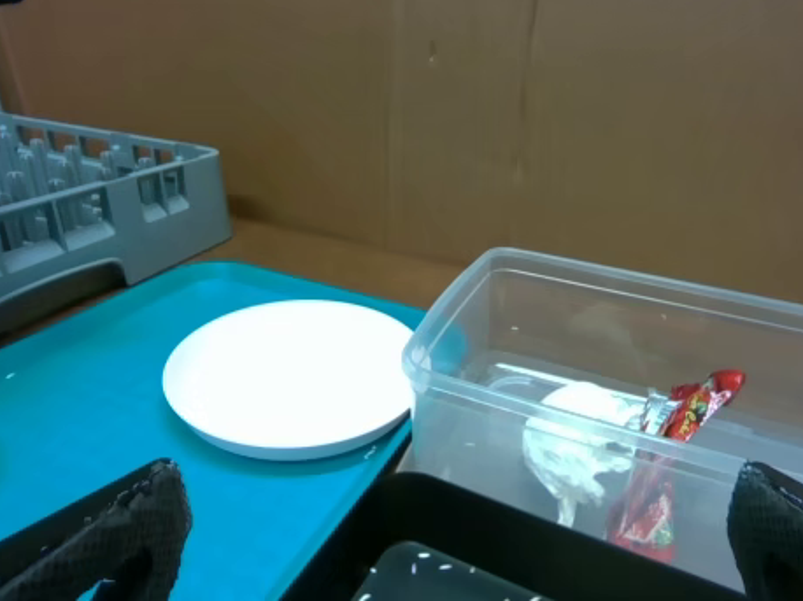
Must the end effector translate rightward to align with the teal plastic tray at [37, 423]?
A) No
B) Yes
A)
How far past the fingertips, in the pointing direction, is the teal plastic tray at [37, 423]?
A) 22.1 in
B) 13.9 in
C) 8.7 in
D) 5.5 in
C)
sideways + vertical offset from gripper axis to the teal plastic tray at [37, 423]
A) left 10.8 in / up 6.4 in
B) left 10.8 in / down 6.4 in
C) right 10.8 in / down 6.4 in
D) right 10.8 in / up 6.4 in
B)
